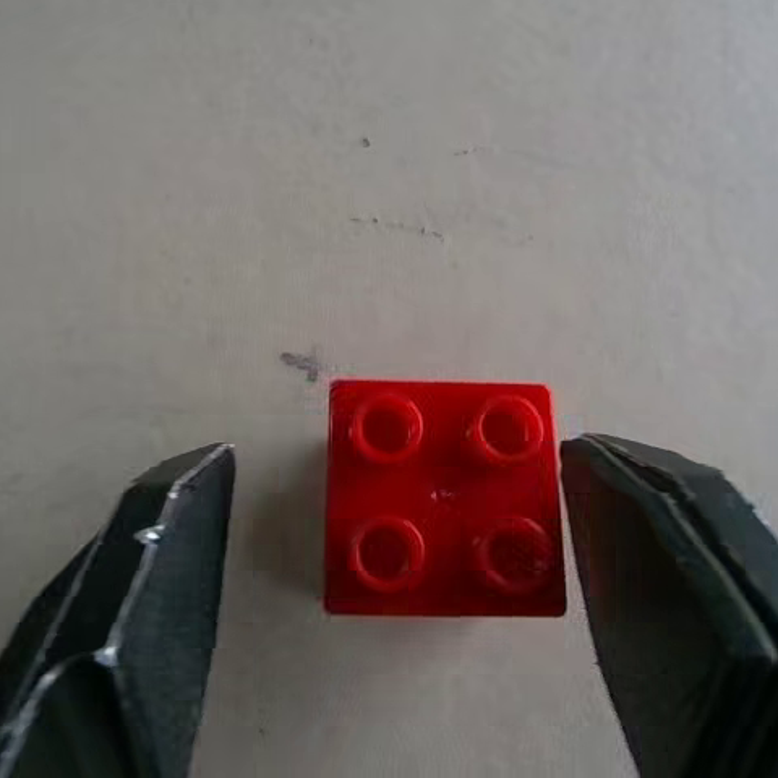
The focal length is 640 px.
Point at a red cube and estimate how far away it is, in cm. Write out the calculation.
Position in the image: (441, 496)
Edges: (444, 615), (448, 383)
Size in pixels = √((448 − 444)² + (615 − 383)²) = 232 px
Actual size ≈ 3.5 cm
Depth = focal length × actual size ÷ size in pixels = 640 × 3.5 ÷ 232 = 9.7 cm
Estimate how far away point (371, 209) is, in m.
0.134
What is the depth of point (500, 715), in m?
0.102
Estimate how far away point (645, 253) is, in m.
0.134
